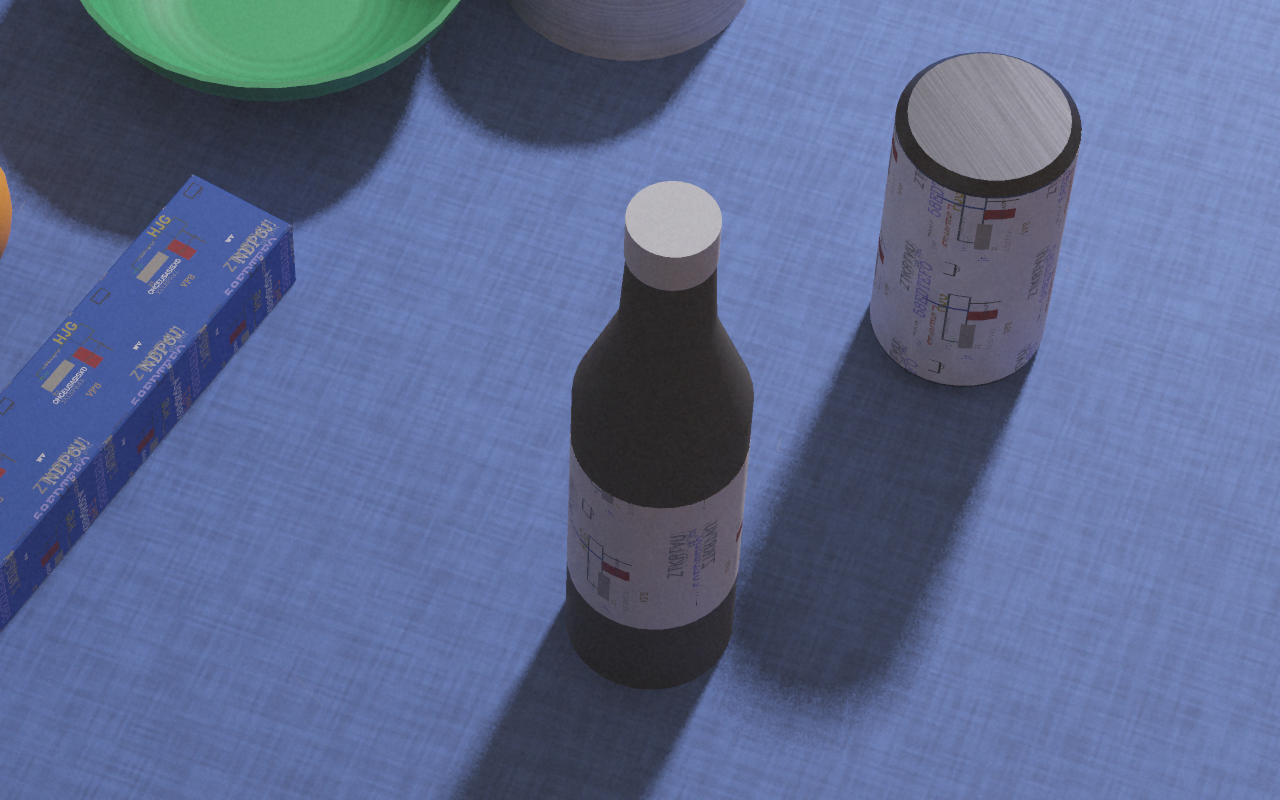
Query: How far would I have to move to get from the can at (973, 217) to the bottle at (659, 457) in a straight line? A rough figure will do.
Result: 0.2 m
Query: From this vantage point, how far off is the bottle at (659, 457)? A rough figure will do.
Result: 1.3 m
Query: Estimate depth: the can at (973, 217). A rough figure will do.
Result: 1.4 m
